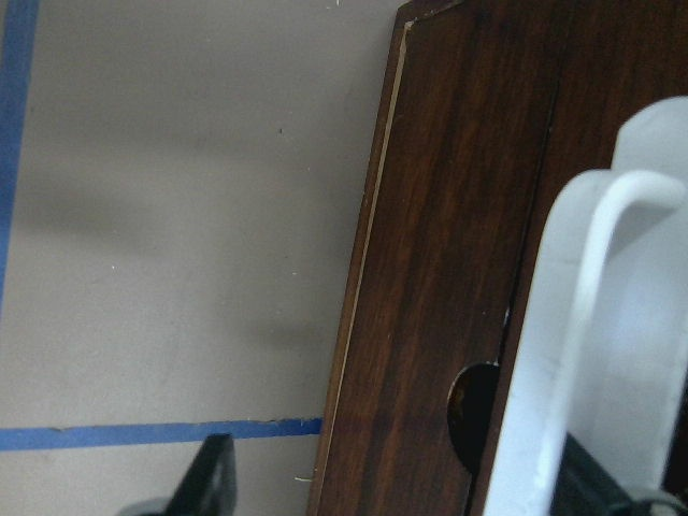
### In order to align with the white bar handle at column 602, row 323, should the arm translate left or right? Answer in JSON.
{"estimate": "right"}

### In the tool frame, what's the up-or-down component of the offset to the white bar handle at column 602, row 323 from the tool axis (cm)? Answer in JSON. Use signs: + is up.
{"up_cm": 5}

